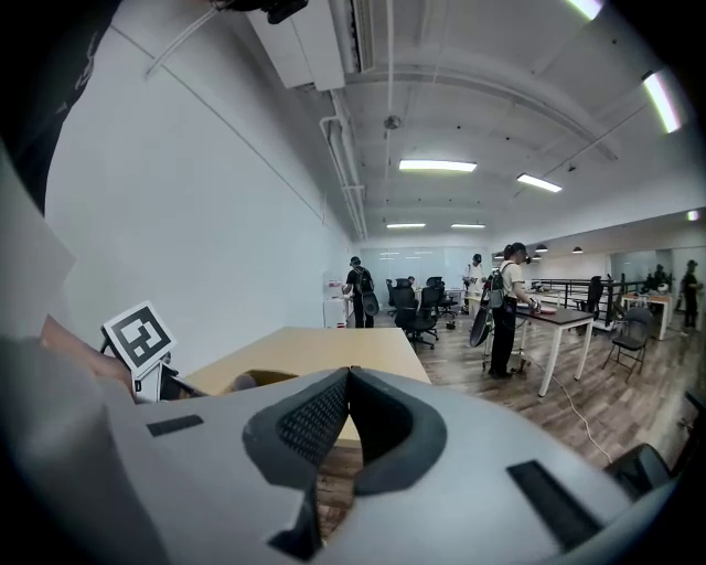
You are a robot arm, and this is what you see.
> In this picture, how far from the camera is the point at (280, 232)? Roughly is fine. Reply in plain English.
Maybe 1.4 meters.
> In this picture, how far from the camera is the point at (214, 216)? Roughly is fine. Reply in plain English.
Maybe 0.7 meters.
> In this picture, how far from the camera is the point at (432, 219)? Roughly is fine. Reply in plain English.
Maybe 4.7 meters.
> In this picture, how far from the camera is the point at (469, 388)? Roughly is fine. Reply in plain English.
Maybe 1.3 meters.
> In this picture, how far from the camera is the point at (468, 177)? Roughly is fine. Reply in plain English.
Maybe 3.1 meters.
